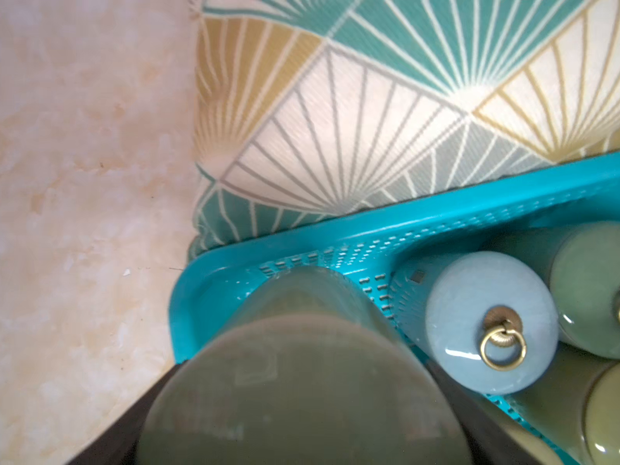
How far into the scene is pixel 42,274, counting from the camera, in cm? around 24.1 centimeters
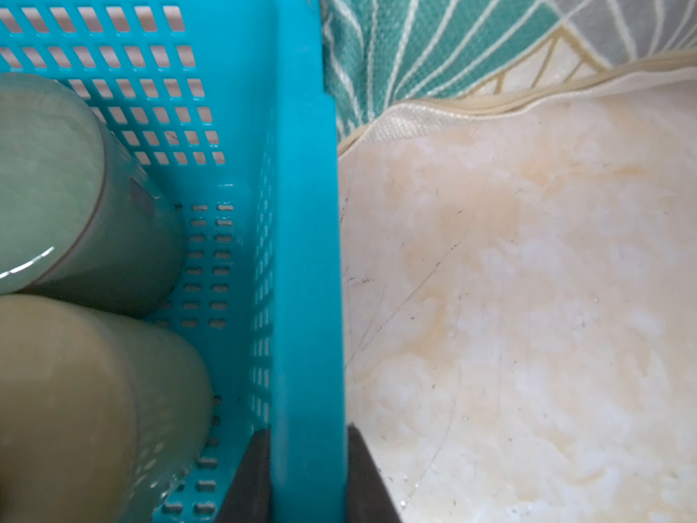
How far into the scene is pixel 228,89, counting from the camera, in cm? around 13.7 centimeters
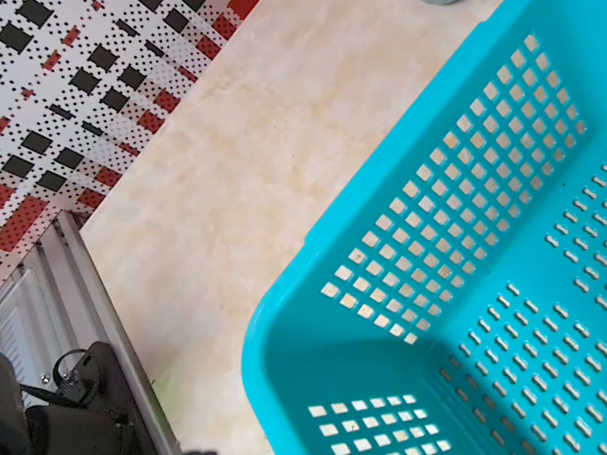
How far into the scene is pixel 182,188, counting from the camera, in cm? around 54.0 centimeters
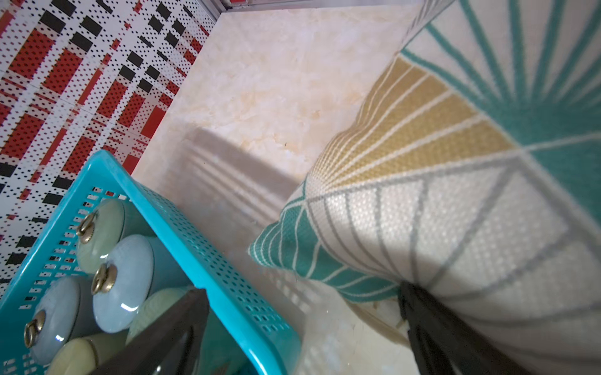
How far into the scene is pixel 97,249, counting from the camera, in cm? around 22.8 centimeters
